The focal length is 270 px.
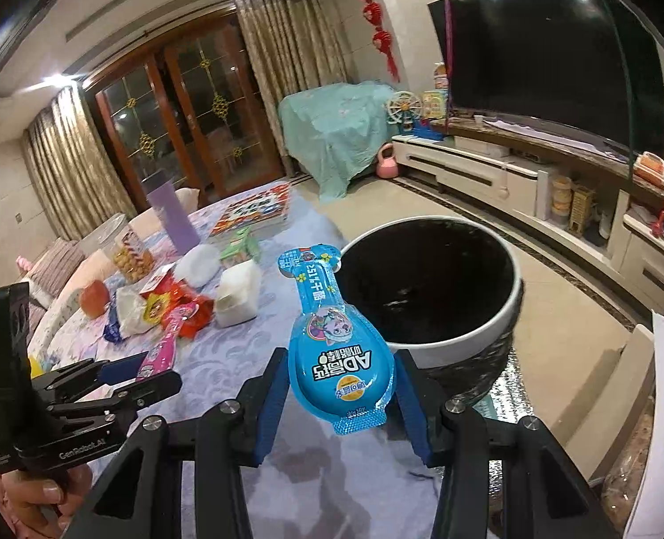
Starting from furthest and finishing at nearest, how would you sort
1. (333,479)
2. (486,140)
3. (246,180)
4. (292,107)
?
(246,180) → (292,107) → (486,140) → (333,479)

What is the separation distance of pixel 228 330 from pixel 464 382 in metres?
0.258

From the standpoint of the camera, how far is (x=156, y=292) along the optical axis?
0.390m

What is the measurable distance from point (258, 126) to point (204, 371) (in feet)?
9.232

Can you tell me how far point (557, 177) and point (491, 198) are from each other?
37.9cm

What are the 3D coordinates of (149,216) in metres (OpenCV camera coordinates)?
(-1.487, -0.454, 1.839)

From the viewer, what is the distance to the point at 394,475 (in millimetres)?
138

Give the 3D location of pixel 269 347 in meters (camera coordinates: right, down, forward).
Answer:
(-0.063, 0.077, 0.258)

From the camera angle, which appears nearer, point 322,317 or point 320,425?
point 322,317

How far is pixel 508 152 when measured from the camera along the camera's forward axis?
3.317ft

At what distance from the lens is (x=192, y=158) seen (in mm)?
2430

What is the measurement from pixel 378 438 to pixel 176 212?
0.559m

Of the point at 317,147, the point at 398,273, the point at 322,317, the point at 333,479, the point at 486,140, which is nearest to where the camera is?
the point at 322,317

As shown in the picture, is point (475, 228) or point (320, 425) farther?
point (475, 228)

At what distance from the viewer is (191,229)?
551 millimetres

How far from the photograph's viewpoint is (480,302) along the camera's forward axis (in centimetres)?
30.7

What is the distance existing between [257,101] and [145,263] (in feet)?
8.248

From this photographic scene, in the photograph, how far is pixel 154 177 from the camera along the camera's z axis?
0.452m

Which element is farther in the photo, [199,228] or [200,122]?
[200,122]

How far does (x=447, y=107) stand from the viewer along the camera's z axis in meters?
1.280

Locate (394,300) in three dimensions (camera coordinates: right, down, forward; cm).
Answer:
(9.2, 4.4, 39.2)

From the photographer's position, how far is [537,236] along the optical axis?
0.952 metres

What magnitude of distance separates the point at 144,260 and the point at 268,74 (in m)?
2.422
